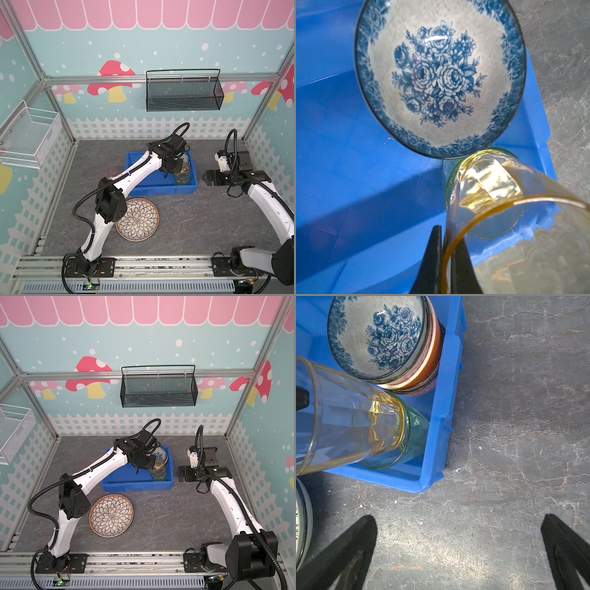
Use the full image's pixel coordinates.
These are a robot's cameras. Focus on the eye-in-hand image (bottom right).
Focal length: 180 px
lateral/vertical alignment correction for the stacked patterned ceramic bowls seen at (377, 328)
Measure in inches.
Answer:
Left by 4.1in, then up by 3.6in
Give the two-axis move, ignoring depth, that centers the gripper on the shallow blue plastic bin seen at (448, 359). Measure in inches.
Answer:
Left by 0.4in, then up by 2.5in
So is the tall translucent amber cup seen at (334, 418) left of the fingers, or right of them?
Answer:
Left
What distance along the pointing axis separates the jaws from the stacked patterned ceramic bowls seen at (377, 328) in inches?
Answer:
7.9in
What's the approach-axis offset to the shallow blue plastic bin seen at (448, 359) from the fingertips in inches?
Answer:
5.7in
